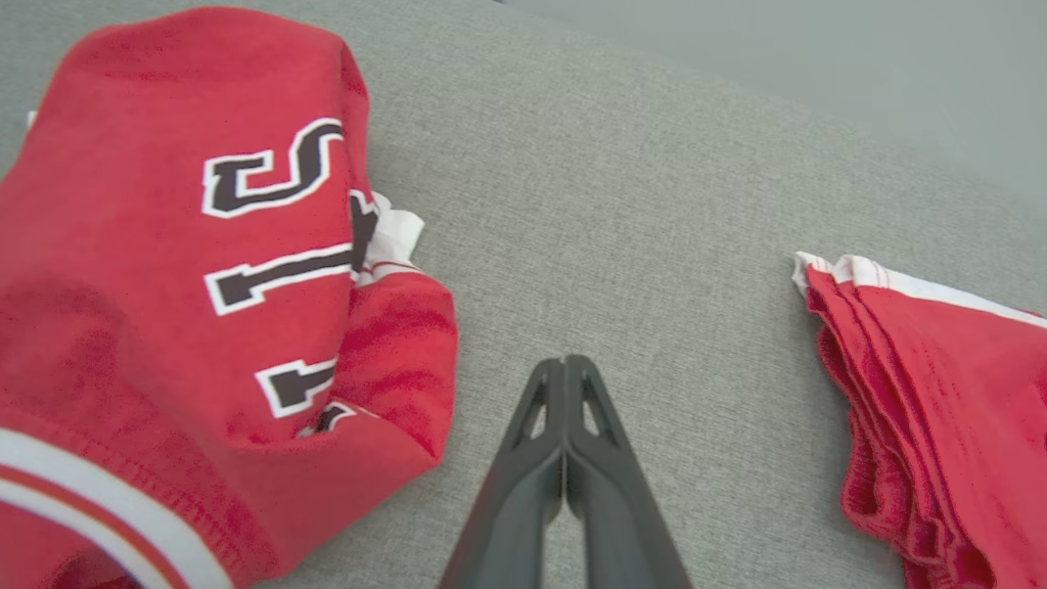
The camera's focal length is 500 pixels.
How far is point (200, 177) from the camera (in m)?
0.143
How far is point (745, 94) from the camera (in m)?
0.346
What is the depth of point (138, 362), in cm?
12.0
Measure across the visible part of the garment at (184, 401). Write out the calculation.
Real size ~ 14.9 cm
Edge pixels: (22, 148), (291, 568)
Size in the image = sqrt((291 - 22)**2 + (568 - 148)**2) = 499 px
